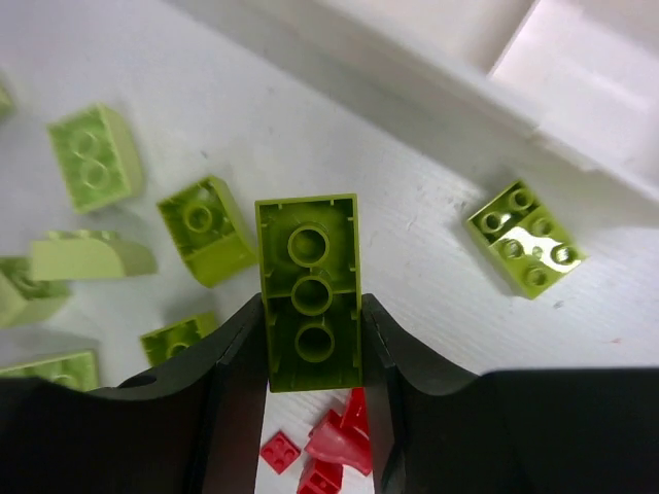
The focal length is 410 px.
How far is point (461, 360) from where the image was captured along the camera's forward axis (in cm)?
20.5

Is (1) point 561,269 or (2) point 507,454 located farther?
(1) point 561,269

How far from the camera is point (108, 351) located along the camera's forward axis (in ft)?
0.726

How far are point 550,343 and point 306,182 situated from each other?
147mm

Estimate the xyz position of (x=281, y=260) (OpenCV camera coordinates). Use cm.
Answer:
(-1.6, 0.4, 13.3)

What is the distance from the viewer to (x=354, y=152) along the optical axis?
0.686 ft

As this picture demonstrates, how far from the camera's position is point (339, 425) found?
0.199 metres

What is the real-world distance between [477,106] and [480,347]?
117 mm

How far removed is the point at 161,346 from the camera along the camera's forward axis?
0.651ft

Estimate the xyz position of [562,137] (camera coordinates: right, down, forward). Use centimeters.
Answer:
(8.1, -4.0, 14.2)

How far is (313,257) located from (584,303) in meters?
0.150

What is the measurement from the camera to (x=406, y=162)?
207mm

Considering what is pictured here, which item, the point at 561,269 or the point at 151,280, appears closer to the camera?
the point at 561,269

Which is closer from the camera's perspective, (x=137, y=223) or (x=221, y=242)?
(x=221, y=242)

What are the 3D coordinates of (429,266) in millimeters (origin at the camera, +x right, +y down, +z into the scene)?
(50, 8, 206)

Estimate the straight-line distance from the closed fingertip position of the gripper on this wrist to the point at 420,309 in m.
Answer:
0.077

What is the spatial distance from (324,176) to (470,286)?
3.64 inches

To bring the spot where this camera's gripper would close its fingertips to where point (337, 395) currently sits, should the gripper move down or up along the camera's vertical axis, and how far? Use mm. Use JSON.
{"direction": "down", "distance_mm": 56}

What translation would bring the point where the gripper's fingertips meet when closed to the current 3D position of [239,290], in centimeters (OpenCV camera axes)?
(-4.3, 0.2, 6.6)

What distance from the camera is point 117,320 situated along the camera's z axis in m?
0.221

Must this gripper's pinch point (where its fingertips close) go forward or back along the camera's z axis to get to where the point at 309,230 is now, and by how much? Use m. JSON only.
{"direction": "back", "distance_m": 0.018}

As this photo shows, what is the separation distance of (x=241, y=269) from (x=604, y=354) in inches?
7.29

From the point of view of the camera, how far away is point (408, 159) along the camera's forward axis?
207mm

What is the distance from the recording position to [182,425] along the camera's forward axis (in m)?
0.058

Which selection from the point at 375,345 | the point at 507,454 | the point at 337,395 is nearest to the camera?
the point at 507,454

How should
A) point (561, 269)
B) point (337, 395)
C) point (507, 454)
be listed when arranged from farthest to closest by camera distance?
point (337, 395) → point (561, 269) → point (507, 454)

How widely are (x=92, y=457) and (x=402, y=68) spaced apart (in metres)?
0.164
